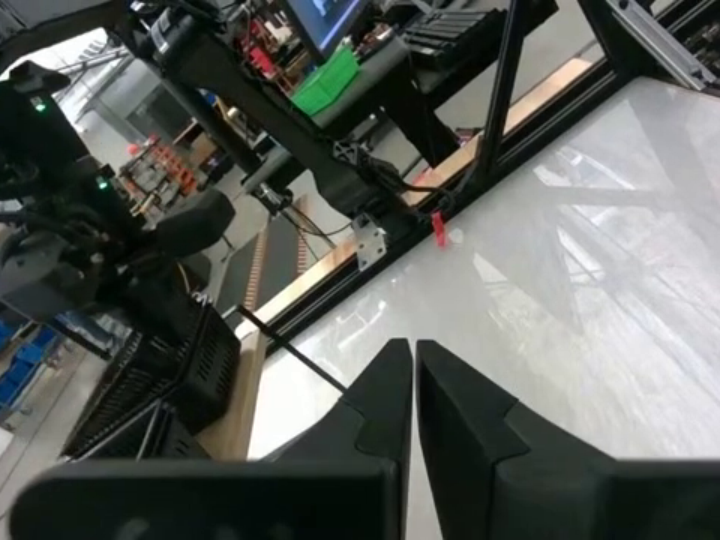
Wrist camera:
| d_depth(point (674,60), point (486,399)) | 0.488 metres |
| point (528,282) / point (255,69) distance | 0.388 metres |
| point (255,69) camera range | 0.549 metres |
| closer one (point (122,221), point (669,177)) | Point (122,221) |
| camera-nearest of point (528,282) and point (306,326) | Point (528,282) |
